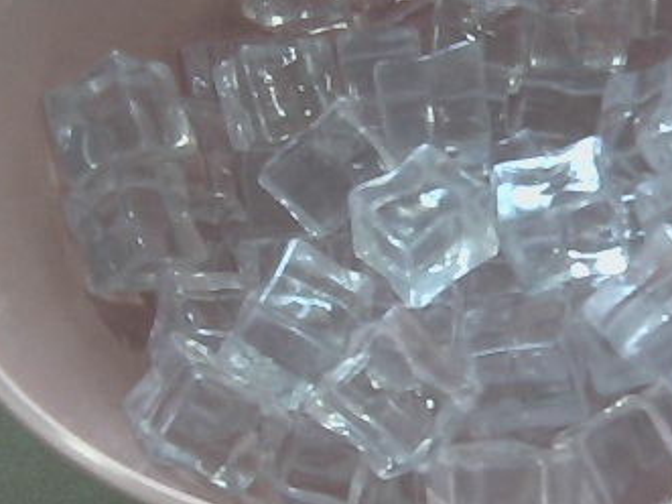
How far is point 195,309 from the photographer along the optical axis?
207 millimetres

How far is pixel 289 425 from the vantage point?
0.184 m

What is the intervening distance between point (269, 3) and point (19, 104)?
68 mm

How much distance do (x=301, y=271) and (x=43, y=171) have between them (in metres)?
0.061

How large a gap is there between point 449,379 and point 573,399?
2.5 cm

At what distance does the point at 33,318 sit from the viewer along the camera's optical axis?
18.8cm

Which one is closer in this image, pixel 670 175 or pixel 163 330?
pixel 670 175

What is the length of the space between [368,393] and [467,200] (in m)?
0.046

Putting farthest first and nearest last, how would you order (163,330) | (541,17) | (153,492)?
(541,17) → (163,330) → (153,492)

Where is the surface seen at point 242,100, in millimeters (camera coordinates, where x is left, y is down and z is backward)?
(22, -35, -230)

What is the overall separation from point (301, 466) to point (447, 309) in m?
0.043

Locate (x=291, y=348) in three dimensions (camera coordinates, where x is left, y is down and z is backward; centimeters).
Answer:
(0.9, 1.9, -18.7)

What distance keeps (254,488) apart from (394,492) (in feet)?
0.089

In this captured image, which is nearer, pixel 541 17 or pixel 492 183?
pixel 492 183

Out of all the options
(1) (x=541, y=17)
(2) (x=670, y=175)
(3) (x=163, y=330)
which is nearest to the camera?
(2) (x=670, y=175)

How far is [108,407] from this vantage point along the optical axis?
0.622 ft

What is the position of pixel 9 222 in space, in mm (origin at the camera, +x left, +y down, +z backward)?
(65, -6, -198)

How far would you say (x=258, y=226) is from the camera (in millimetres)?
221

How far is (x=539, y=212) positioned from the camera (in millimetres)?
190

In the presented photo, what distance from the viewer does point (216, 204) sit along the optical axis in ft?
0.731

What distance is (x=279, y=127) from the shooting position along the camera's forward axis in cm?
22.6

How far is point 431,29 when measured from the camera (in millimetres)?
239
